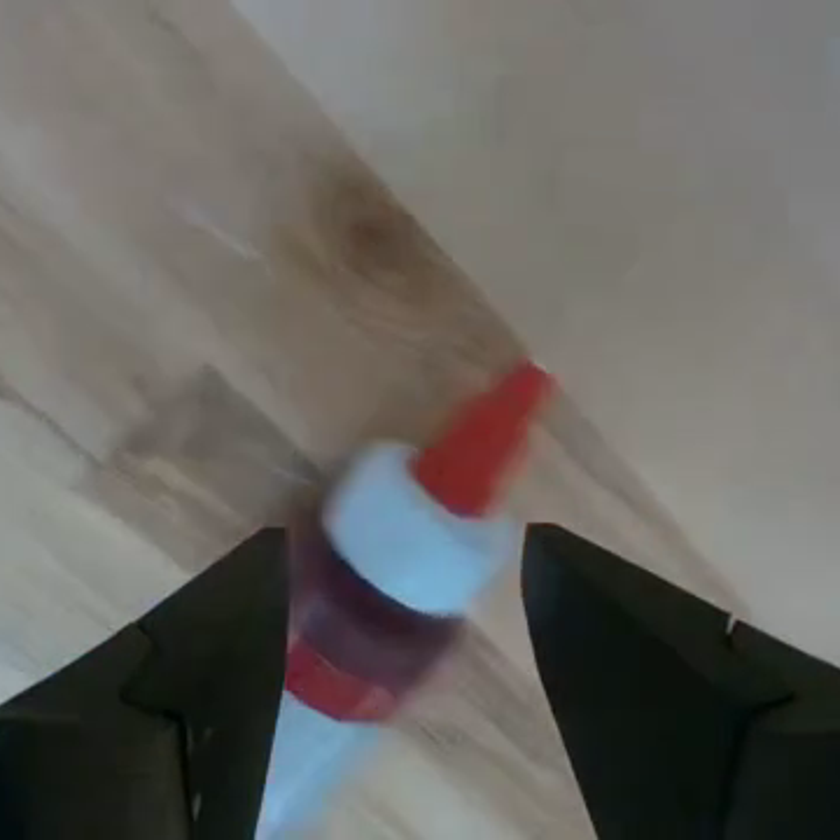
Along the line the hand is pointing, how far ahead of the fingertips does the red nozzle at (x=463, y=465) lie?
1.9 cm
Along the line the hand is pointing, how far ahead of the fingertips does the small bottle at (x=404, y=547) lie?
1.2 cm
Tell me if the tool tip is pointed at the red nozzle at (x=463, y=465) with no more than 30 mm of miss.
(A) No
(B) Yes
B
